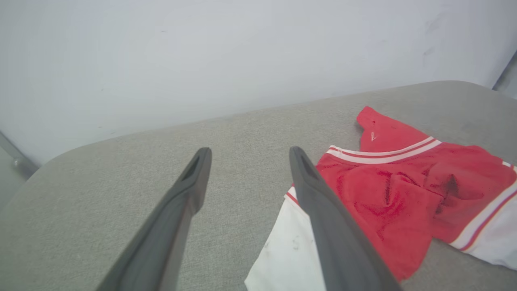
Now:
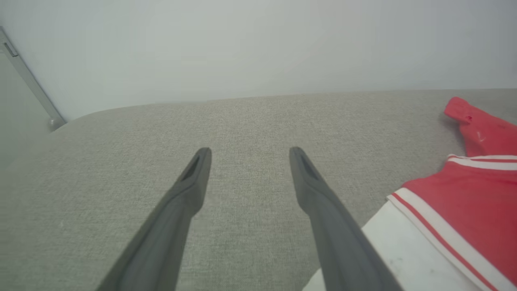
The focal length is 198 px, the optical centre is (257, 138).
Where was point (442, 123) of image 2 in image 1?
[354, 127]
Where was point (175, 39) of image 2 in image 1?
[134, 71]
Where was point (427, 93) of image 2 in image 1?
[350, 100]
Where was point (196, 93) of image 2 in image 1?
[161, 116]
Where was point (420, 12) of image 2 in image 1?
[342, 30]
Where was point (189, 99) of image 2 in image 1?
[155, 122]
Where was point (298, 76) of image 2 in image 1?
[252, 91]
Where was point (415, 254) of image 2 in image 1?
hidden
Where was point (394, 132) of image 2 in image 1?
[320, 140]
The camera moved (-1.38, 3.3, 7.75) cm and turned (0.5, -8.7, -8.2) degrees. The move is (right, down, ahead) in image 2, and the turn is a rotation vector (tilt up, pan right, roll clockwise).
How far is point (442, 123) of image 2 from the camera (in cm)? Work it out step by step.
Match in image 1: (354, 127)
Lens distortion: too large to triangulate
Estimated depth ≈ 25.4 cm
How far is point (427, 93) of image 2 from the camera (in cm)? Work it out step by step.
Match in image 1: (350, 100)
Lens distortion: too large to triangulate
Estimated depth ≈ 35.0 cm
